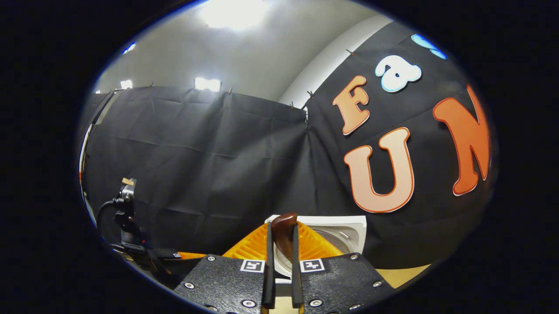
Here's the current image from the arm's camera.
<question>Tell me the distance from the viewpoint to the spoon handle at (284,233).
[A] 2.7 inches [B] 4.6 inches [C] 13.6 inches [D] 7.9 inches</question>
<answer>B</answer>
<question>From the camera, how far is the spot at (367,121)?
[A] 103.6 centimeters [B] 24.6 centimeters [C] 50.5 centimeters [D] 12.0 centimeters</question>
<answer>C</answer>
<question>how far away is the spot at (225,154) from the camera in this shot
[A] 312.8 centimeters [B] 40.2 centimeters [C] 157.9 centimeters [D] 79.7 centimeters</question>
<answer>D</answer>
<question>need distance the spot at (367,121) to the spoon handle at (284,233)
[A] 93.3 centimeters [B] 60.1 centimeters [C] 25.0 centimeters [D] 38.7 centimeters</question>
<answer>B</answer>
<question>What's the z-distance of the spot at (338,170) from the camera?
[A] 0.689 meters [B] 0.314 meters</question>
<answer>A</answer>
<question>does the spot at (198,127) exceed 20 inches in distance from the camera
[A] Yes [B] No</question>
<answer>A</answer>
